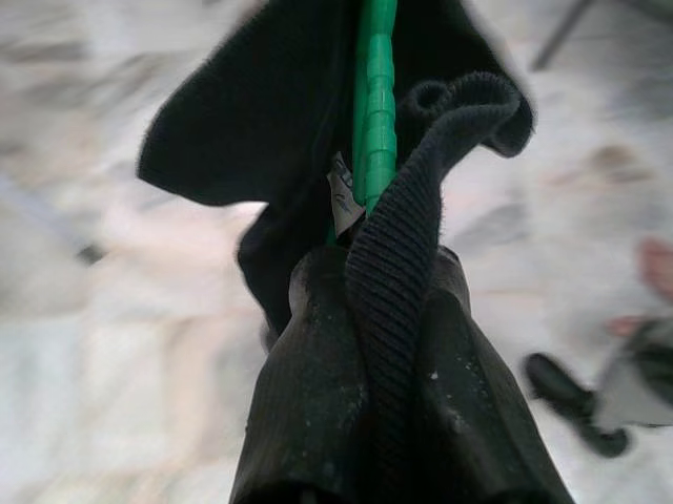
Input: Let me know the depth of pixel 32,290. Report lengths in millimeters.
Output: 814 millimeters
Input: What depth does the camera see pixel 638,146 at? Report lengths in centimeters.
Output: 89.2 centimeters
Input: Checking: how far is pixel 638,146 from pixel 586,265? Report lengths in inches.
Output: 12.0 inches
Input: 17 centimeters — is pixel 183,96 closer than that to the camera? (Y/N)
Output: Y
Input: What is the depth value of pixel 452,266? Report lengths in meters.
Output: 0.075 meters
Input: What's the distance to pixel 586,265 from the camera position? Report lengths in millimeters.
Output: 819 millimeters
